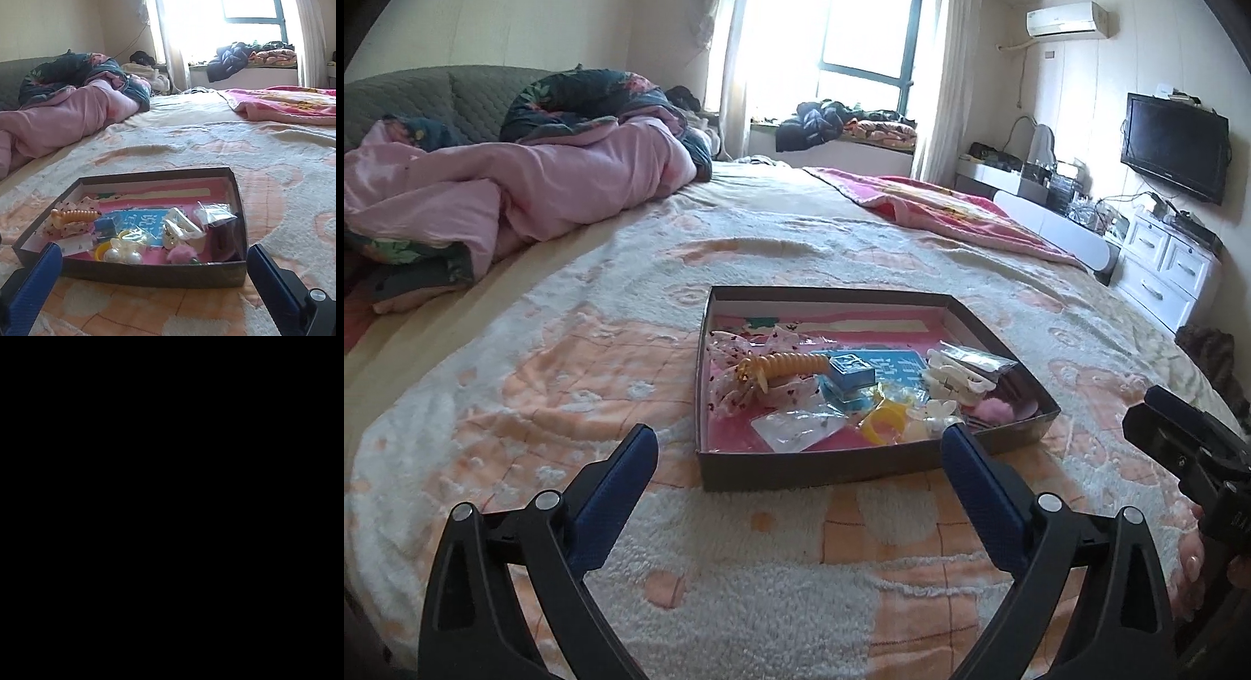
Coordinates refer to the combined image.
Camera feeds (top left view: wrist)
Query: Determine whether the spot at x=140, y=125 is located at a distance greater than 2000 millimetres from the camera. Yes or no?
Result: No
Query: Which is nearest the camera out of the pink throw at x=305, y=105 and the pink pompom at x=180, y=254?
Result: pink pompom
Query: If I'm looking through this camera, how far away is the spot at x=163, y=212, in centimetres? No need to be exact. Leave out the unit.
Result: 35
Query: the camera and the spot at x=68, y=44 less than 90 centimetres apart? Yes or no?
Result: No
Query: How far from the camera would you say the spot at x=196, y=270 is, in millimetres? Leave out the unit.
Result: 202
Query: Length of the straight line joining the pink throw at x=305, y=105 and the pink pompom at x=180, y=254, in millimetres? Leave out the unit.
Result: 972
